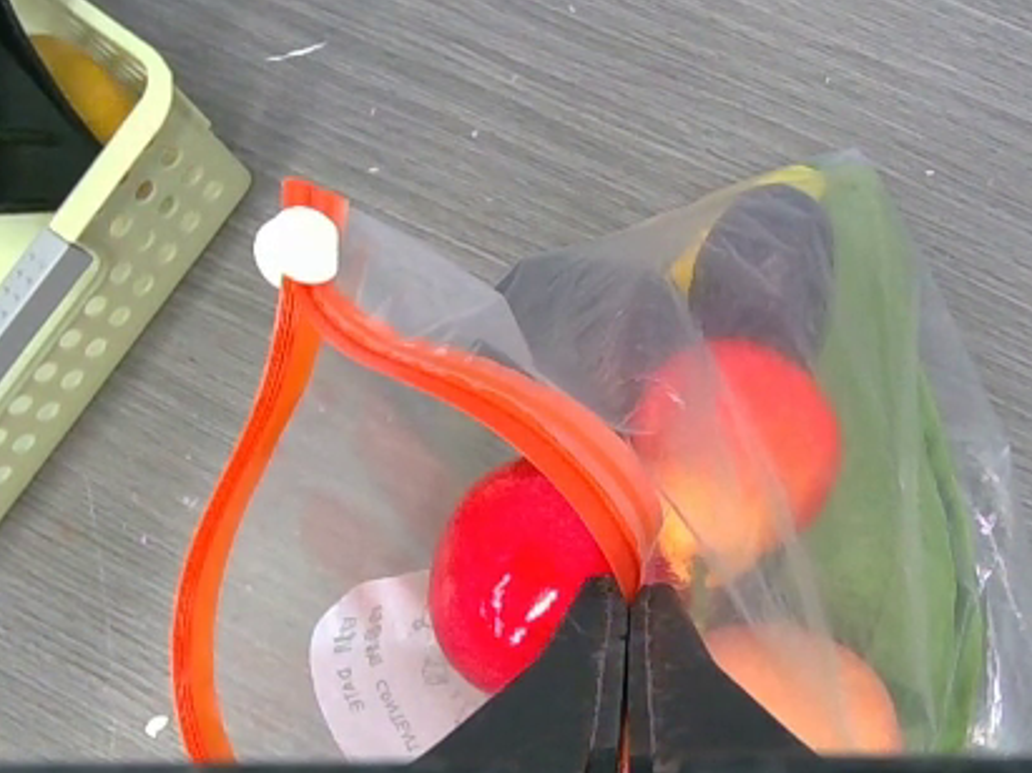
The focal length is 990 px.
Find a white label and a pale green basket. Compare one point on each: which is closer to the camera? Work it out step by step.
White label: pixel (390, 696), depth ≈ 27.7 cm
Pale green basket: pixel (161, 184), depth ≈ 33.8 cm
Depths: 27.7 < 33.8
Answer: white label
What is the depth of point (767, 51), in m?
0.382
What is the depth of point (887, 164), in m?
0.374
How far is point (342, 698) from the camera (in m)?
0.271
